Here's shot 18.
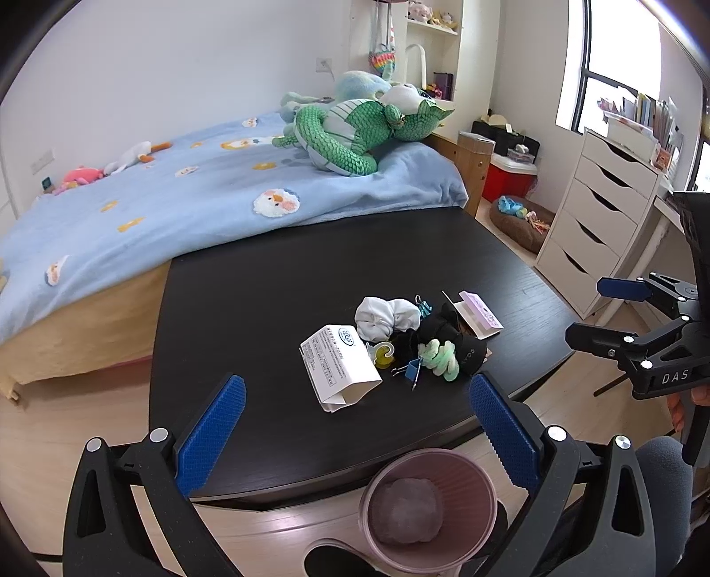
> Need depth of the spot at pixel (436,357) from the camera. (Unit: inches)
It's roughly 10.1 in from the lens.
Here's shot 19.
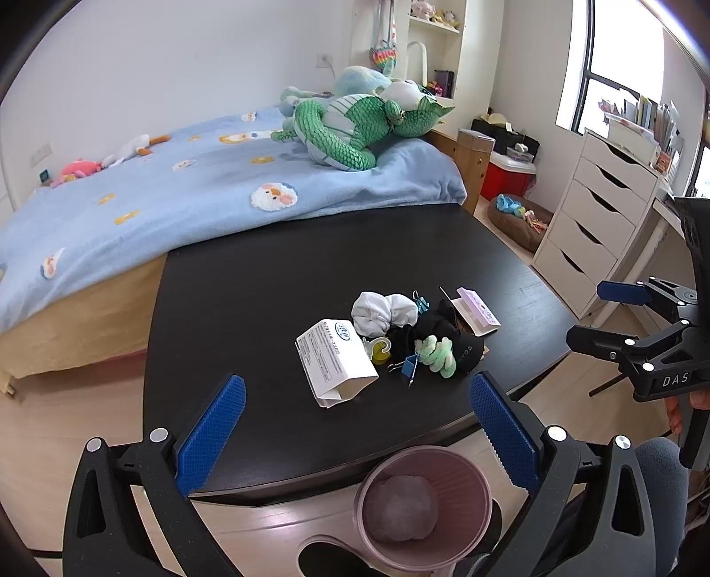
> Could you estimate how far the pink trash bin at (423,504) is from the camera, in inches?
16.9 in from the camera.
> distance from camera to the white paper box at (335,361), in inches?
It's roughly 8.6 in from the lens.
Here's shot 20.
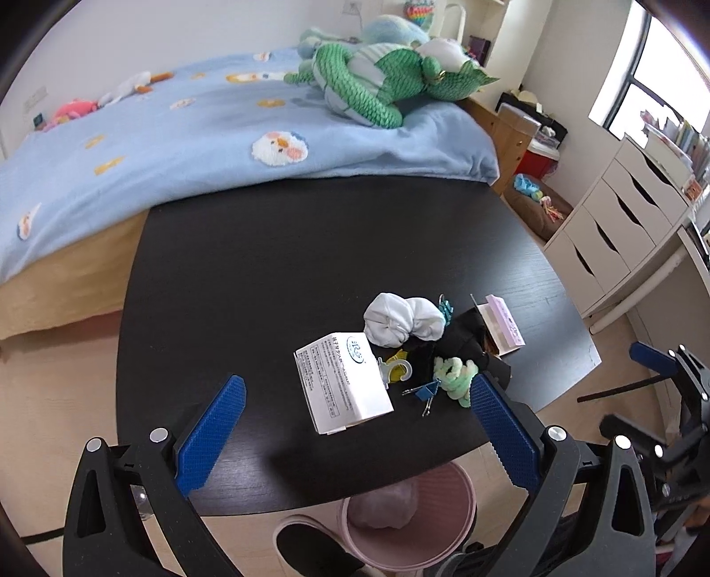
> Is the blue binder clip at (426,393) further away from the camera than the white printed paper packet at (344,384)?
Yes.
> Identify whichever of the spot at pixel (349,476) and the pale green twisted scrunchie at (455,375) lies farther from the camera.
The farther one is the pale green twisted scrunchie at (455,375).
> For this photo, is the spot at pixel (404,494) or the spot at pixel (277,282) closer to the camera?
The spot at pixel (277,282) is closest.
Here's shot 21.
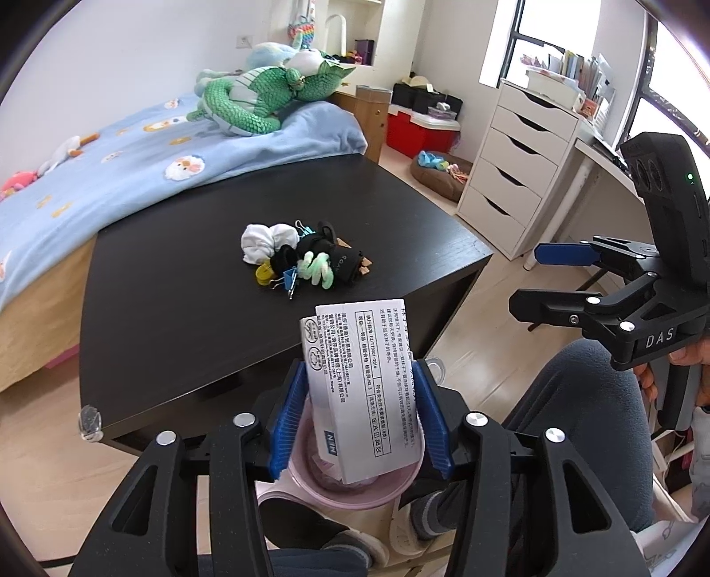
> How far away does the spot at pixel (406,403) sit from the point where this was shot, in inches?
Depth: 3.7 in.
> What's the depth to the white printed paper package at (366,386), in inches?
The depth is 3.5 in.
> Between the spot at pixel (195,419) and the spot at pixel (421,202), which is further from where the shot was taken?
The spot at pixel (421,202) is farther.
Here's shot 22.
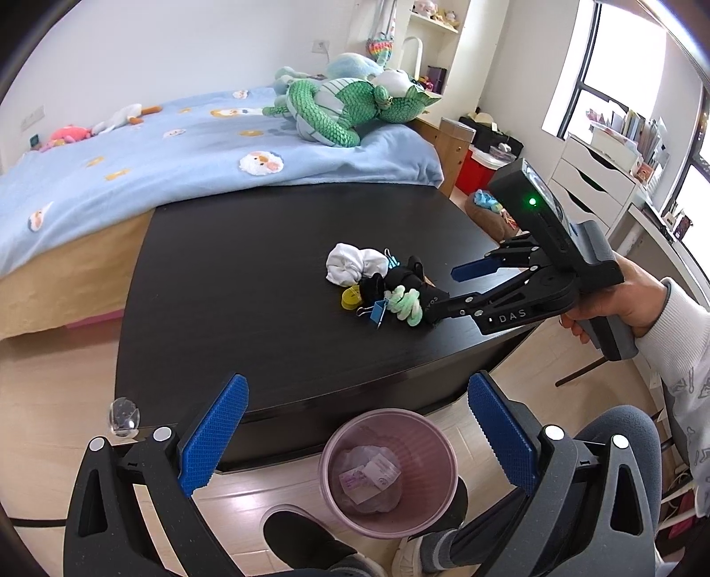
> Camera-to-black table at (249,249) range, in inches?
The depth is 13.0 in.
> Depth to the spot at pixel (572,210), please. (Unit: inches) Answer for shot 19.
Somewhere near 30.6 in.
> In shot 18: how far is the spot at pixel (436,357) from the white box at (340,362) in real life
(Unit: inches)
Looks like 3.9 in.
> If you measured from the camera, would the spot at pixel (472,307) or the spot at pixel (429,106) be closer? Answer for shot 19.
The spot at pixel (472,307).
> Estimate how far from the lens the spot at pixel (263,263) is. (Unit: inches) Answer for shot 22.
Looks like 12.5 in.
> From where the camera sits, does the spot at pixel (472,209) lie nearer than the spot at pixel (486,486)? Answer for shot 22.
No.
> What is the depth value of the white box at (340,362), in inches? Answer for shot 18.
Maybe 8.8 in.
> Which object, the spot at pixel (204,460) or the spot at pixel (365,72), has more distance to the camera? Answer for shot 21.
Looks like the spot at pixel (365,72).
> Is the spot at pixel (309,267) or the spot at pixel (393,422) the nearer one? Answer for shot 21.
Pretty sure it's the spot at pixel (393,422).
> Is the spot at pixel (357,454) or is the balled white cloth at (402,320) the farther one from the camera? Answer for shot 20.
I think the balled white cloth at (402,320).
